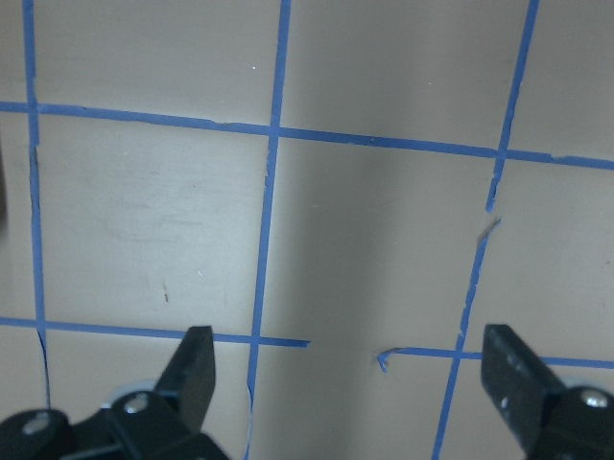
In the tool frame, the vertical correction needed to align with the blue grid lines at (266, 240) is 1.6 in down.
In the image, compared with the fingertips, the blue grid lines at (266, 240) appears higher.
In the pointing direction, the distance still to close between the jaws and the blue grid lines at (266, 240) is 12.6 in.
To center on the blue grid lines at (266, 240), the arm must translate left.
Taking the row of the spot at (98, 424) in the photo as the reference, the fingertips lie above it.
